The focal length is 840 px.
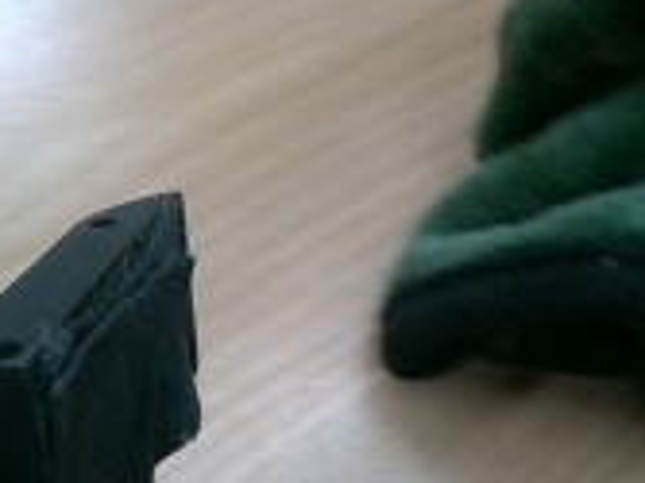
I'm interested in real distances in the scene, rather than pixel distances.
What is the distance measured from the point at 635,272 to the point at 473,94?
99 millimetres

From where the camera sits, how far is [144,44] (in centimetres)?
19.8

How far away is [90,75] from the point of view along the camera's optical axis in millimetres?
189

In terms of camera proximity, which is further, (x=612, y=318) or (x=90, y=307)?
(x=612, y=318)

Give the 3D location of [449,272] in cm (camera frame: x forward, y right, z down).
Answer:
(13.1, 2.0, 0.5)

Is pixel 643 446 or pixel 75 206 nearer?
pixel 643 446

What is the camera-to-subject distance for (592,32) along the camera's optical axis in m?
0.134

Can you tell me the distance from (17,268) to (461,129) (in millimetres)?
98

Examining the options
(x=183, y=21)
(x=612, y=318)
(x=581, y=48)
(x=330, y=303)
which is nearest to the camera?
(x=612, y=318)

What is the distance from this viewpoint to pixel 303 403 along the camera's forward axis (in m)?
0.145

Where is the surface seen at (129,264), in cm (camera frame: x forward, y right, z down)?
(8.3, -1.8, 0.2)

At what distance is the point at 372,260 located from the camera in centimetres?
16.5

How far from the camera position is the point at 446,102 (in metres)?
0.198

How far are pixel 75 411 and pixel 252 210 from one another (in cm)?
10.1

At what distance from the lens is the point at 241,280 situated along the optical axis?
0.524 feet

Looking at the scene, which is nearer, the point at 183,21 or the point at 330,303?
the point at 330,303

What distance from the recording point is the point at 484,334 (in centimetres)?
13.5

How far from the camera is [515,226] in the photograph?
12.8 cm

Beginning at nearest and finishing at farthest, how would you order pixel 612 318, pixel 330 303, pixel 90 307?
pixel 90 307, pixel 612 318, pixel 330 303

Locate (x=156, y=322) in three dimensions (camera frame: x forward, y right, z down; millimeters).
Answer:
(87, -16, 8)

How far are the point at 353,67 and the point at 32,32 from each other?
0.072 m

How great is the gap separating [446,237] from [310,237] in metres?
0.033
